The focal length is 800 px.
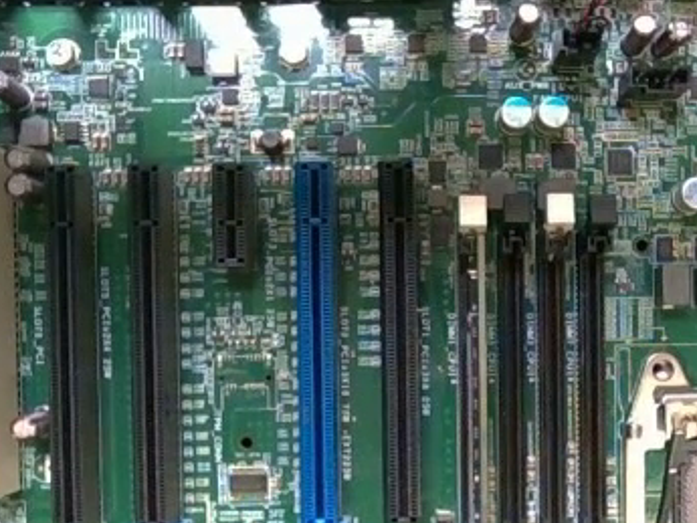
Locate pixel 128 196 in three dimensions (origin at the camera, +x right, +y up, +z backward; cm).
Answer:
(-5.4, 1.6, -20.8)

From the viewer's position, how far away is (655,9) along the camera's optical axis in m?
0.20

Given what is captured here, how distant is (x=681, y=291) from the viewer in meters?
0.19

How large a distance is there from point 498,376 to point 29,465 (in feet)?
0.40

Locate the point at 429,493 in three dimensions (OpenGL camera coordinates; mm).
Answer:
(21, -60, -199)

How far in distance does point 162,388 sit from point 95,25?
94 mm

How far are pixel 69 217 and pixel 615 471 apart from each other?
150mm

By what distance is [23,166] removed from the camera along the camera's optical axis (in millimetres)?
203

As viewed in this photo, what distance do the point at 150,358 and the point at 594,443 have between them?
11.4 cm

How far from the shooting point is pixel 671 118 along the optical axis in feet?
0.67

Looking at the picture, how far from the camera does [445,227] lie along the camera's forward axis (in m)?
0.20

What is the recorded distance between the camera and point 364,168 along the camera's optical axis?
0.21 metres

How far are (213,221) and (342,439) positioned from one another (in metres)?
0.06

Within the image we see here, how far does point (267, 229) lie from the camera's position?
0.21 m

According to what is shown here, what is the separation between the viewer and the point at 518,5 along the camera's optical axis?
20.8 centimetres

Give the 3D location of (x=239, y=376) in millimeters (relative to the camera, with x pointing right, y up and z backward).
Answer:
(-28, -30, -206)

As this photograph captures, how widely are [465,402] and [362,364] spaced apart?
0.03 m

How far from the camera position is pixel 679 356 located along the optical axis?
197 mm
